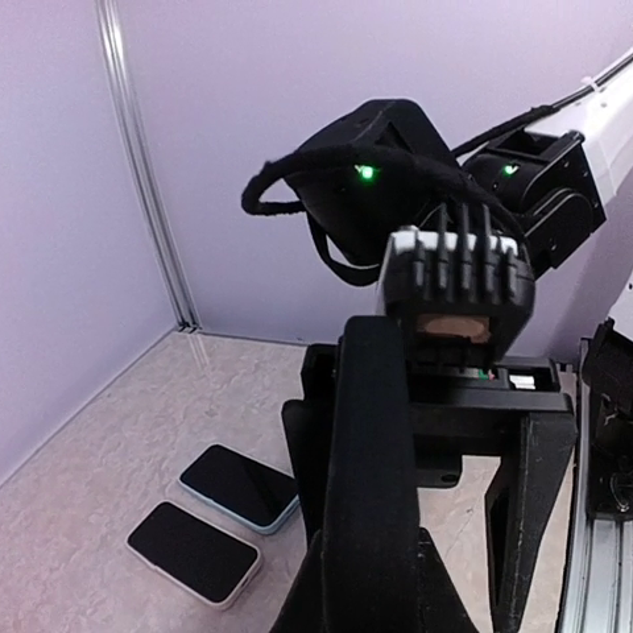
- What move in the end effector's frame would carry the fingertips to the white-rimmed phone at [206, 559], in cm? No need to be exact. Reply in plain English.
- In gripper coordinates, the offset from the fingertips to the white-rimmed phone at [206, 559] is 15 cm to the left, 30 cm down and 19 cm forward.
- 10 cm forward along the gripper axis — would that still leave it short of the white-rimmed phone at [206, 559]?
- Yes
